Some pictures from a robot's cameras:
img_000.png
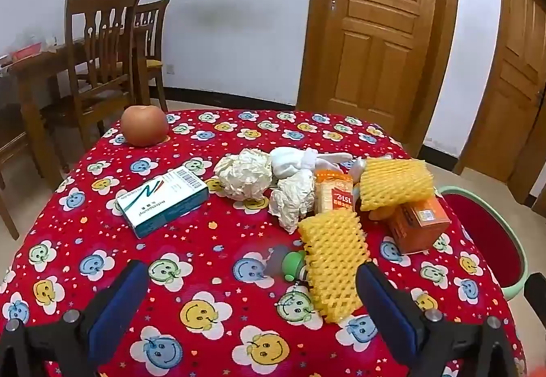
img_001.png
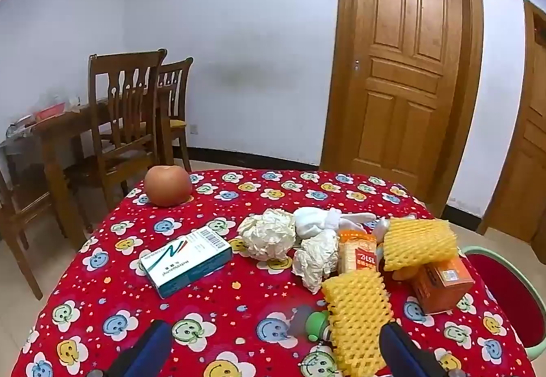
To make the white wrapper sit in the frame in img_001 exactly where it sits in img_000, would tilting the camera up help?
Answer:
no
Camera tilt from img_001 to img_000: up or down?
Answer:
down
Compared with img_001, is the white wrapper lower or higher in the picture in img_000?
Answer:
higher
